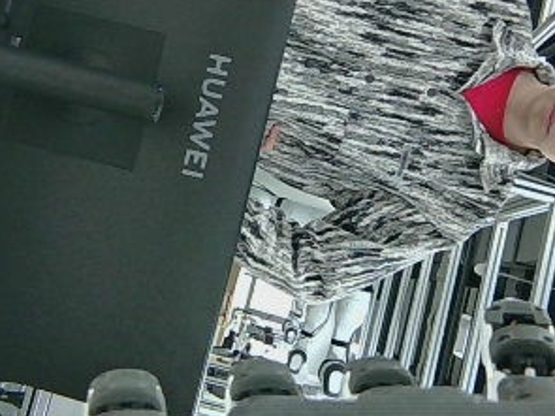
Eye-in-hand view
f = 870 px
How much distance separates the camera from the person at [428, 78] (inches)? The person at [428, 78] has a depth from the camera of 52.1 inches.
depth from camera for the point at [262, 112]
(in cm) The camera is separated from the point at [262, 112] by 74.1 centimeters.
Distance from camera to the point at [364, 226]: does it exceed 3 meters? no
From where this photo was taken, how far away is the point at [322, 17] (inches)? Along the camera's viewing axis, the point at [322, 17] is 51.6 inches out.
